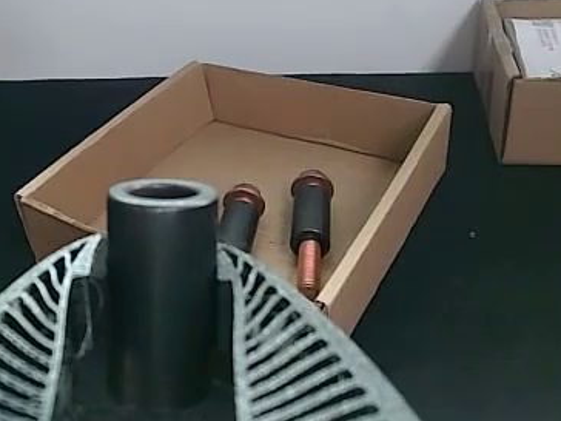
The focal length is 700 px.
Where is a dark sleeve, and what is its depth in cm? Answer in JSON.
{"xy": [162, 315], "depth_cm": 11.8}
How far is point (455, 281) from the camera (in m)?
0.301
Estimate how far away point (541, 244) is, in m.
0.313
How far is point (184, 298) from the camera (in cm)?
11.8
